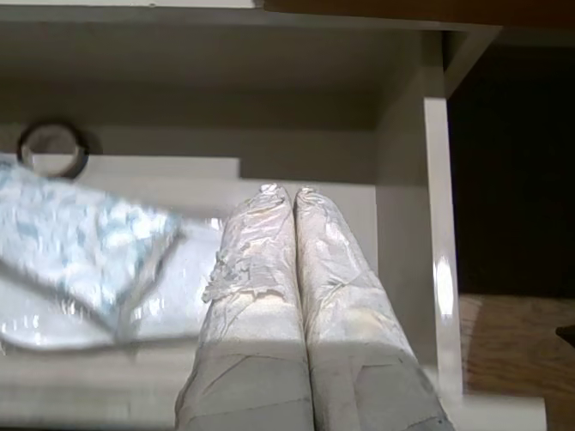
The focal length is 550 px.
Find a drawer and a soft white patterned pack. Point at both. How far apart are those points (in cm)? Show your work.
Drawer: pixel (219, 108), depth ≈ 54.6 cm
Soft white patterned pack: pixel (47, 228), depth ≈ 44.9 cm
Difference in the image plane ≈ 18.3 cm
Depth difference = 54.6 - 44.9 = 9.7 cm
Total distance = √(difference in the image plane² + depth difference²) = √(18.3² + 9.7²) = 20.7 cm
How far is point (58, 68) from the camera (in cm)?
51.4
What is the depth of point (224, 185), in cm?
53.2
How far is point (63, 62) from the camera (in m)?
0.501
